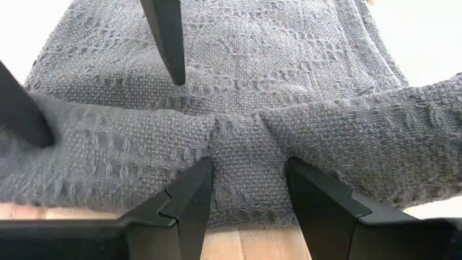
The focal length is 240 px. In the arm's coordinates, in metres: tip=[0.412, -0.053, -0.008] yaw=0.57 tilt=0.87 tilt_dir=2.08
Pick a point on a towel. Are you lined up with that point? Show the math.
Towel: pixel (252, 65)
Where the gripper would land, going straight down: (254, 170)
Error right in the picture ~ 0.003 m
Error up in the picture ~ 0.072 m
Picture right, in the arm's axes = (cos(yaw), sin(yaw)) = (cos(0.57), sin(0.57)) = (0.842, 0.540)
Picture up, in the arm's axes = (-sin(yaw), cos(yaw)) = (-0.540, 0.842)
Move = error right * picture right + error up * picture up = 0.003 * (0.842, 0.540) + 0.072 * (-0.540, 0.842) = (-0.036, 0.062) m
Target = tip + move = (0.412, -0.053) + (-0.036, 0.062) = (0.376, 0.009) m
Distance to move = sqrt((-0.036)**2 + 0.062**2) = 0.072 m
Lined up (within 0.02 m)? 0.072 >= 0.02, so no
